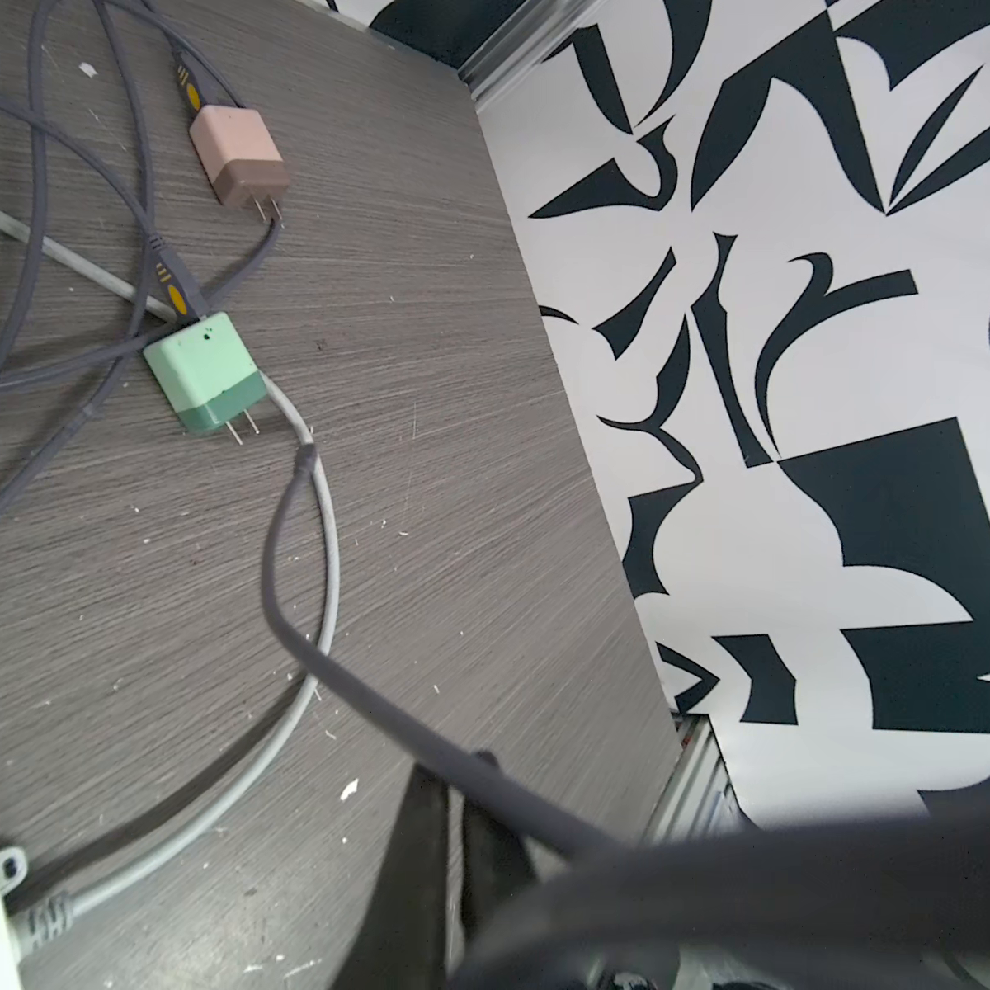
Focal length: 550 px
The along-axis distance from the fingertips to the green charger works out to 200mm.
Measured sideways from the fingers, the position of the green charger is 118mm to the left.
